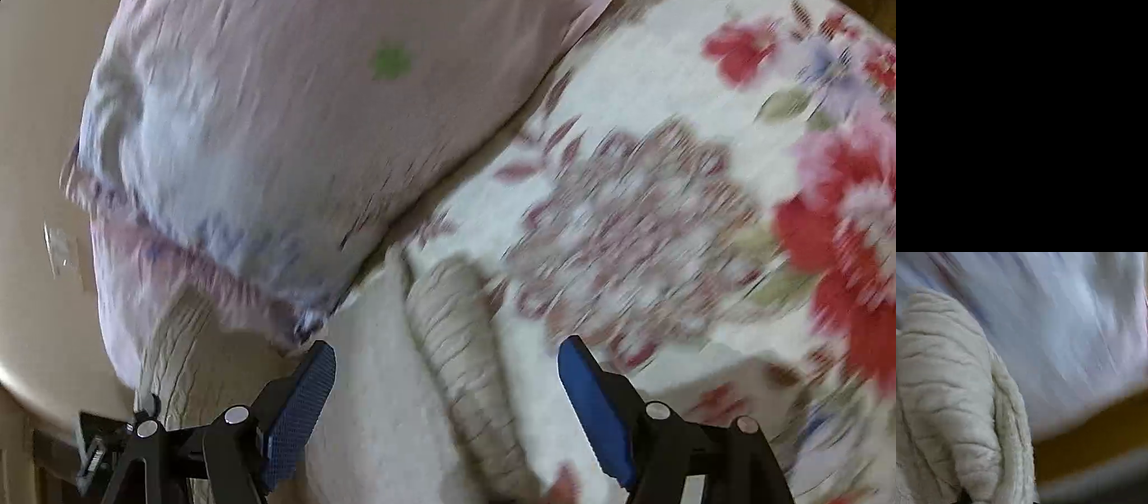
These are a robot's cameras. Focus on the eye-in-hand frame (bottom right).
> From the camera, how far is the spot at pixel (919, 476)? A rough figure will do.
11 cm
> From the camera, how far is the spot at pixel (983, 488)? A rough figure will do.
9 cm
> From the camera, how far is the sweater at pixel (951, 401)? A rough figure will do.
10 cm
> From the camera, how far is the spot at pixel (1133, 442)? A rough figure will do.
197 cm
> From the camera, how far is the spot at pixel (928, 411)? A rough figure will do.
10 cm
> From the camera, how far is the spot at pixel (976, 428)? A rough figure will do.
10 cm
